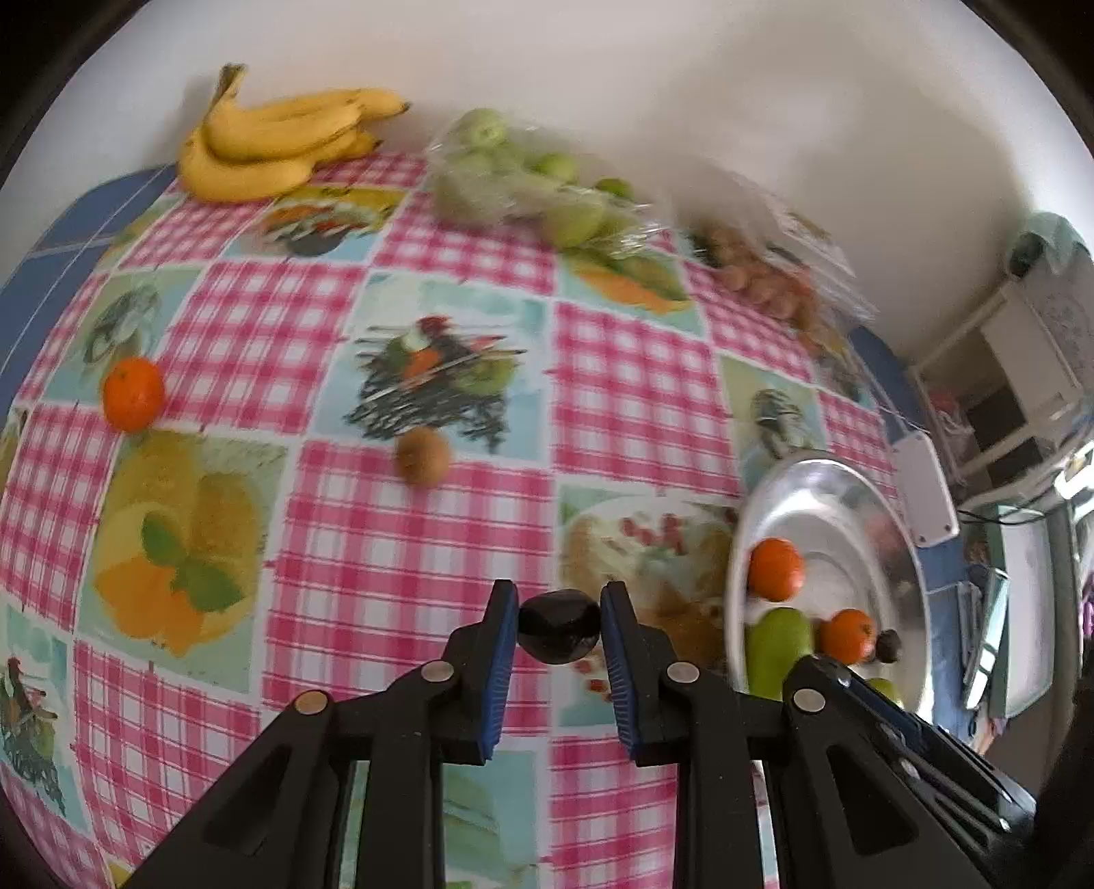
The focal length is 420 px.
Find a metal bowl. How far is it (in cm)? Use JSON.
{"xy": [874, 498], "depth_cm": 24.5}
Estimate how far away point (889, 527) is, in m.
0.245
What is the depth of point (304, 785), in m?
0.045
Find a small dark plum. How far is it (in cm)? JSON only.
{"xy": [558, 626], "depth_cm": 11.7}
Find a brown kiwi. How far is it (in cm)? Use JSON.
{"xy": [422, 456], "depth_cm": 16.2}
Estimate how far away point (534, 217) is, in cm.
25.1
